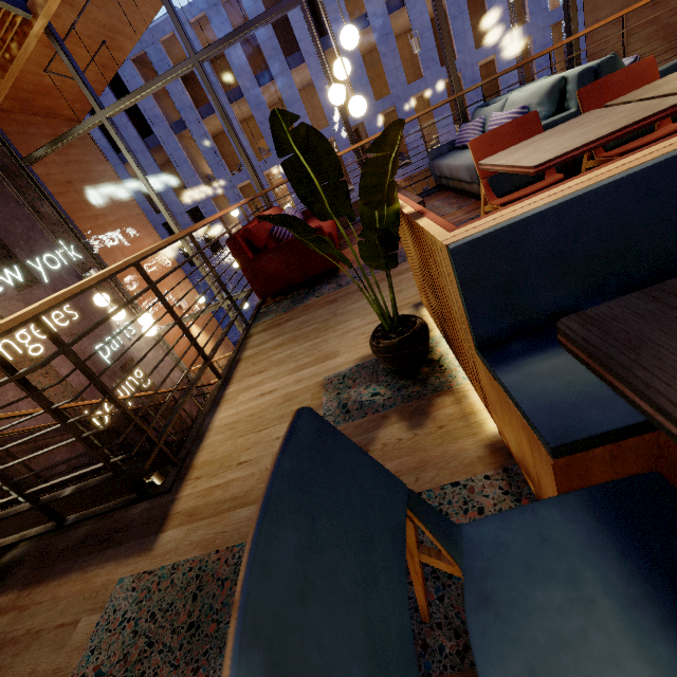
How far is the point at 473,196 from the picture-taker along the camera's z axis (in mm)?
4316

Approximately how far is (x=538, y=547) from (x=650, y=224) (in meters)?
0.90

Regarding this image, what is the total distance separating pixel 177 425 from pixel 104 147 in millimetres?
22060

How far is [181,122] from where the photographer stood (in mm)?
20797

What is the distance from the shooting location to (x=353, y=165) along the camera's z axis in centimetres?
2173

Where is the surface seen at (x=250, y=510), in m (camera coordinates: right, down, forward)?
(-0.40, 0.78, 1.53)

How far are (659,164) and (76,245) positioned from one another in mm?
8941

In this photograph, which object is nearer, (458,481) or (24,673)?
(458,481)

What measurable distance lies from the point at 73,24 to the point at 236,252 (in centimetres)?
661

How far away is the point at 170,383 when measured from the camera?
26.8 ft

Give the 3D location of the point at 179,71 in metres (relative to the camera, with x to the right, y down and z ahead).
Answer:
(-2.74, -4.60, 5.82)

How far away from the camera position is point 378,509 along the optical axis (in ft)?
1.69

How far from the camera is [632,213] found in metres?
0.90

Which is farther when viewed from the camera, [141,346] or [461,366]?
[141,346]

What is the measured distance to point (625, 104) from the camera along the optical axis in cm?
170

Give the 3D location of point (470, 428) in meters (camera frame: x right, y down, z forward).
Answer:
(0.55, 0.38, 1.40)

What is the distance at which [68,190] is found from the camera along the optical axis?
291 inches

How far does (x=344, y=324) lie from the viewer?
275 cm

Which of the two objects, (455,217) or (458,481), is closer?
(458,481)

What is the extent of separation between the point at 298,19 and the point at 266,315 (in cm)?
2244

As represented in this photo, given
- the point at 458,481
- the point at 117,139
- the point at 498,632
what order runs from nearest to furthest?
the point at 498,632
the point at 458,481
the point at 117,139

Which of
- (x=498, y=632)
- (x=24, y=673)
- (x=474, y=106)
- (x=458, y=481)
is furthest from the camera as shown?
(x=474, y=106)

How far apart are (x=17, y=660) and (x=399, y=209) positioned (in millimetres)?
2506
